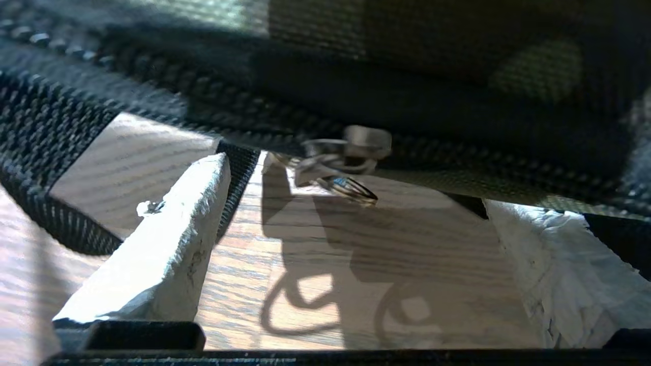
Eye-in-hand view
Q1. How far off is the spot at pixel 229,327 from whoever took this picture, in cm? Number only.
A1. 23.0

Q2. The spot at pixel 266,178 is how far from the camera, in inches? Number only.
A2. 8.1

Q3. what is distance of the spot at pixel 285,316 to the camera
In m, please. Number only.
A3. 0.228

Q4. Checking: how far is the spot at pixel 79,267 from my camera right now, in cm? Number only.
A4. 22.2

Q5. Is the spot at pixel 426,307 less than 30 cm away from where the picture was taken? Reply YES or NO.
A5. YES

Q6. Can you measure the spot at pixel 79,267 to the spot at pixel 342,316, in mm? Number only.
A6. 184

